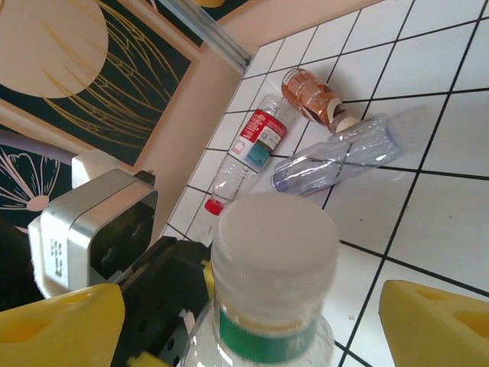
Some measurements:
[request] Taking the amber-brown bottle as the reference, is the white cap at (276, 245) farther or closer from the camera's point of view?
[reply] Closer
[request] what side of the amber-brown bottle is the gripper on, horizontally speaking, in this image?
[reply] Left
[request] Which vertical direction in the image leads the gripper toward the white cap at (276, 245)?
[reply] Up
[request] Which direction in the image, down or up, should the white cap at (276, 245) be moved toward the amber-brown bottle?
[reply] Up
